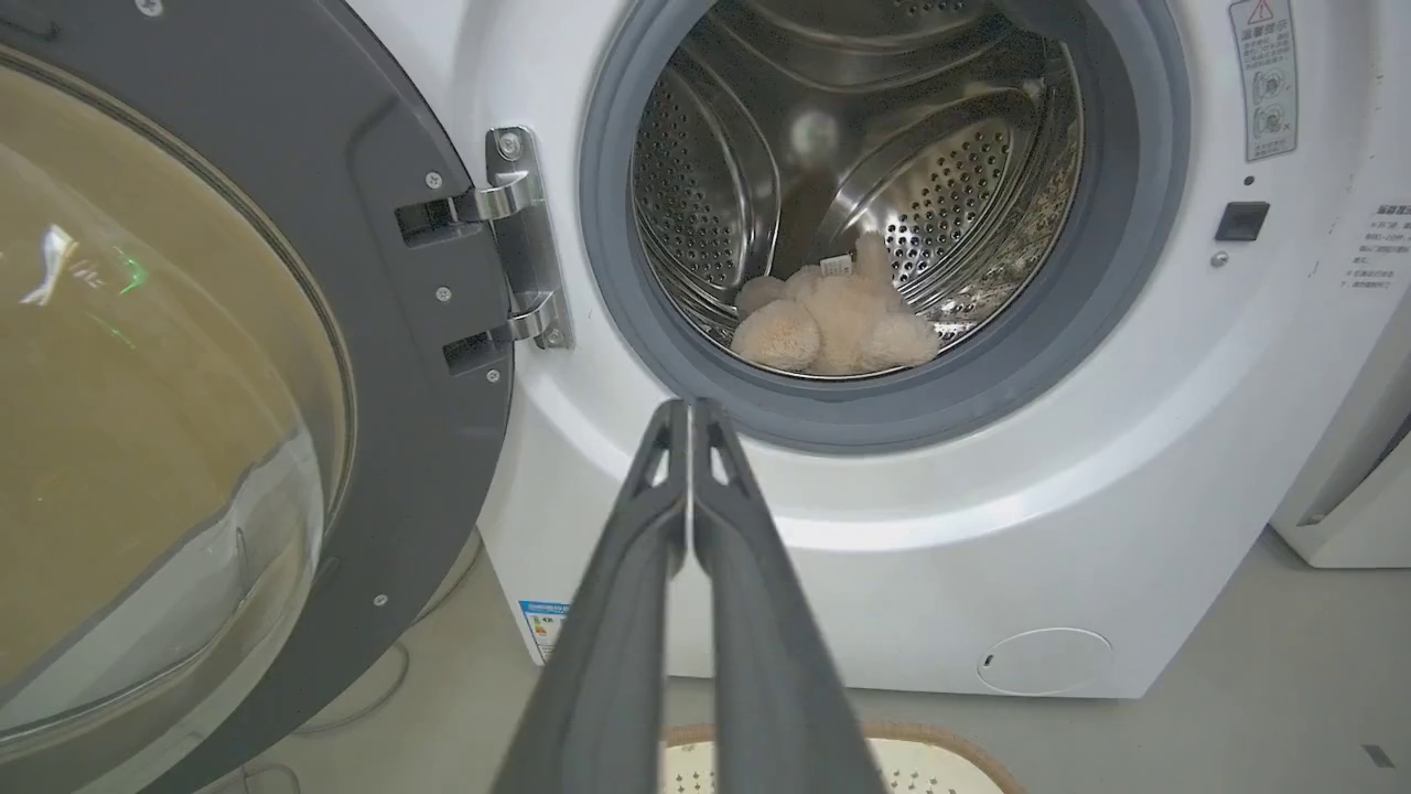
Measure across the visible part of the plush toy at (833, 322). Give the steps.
True size ≈ 15.8 cm
Edge pixels: (744, 359), (900, 295)
Apparent size = √((900 - 744)² + (359 - 295)²) = 169 px
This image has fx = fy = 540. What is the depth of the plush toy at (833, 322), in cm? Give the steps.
Depth = focal length · true size / apparent size = 540 · 15.8 / 169 = 50.5 cm
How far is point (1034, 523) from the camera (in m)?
0.391
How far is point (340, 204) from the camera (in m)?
0.245
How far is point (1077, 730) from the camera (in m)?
0.506
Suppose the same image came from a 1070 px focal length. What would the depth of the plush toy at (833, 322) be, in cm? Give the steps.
Depth = focal length · true size / apparent size = 1070 · 15.8 / 169 = 100.0 cm
